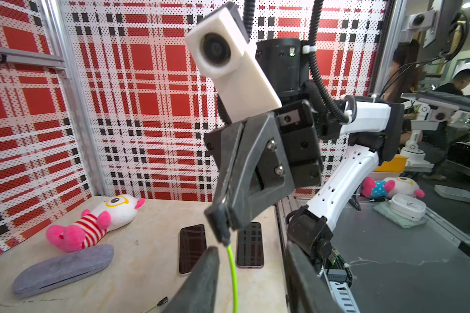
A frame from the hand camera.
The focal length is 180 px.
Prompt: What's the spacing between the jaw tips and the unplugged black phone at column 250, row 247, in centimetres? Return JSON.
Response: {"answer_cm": 43.6}

